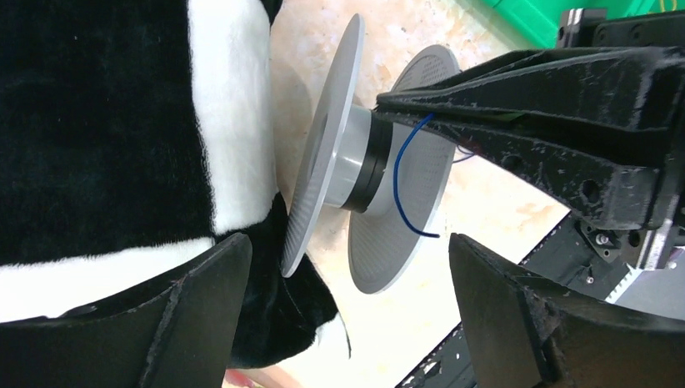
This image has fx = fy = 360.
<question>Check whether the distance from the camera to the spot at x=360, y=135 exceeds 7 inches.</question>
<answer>yes</answer>
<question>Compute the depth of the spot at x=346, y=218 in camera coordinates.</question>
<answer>0.388 meters</answer>
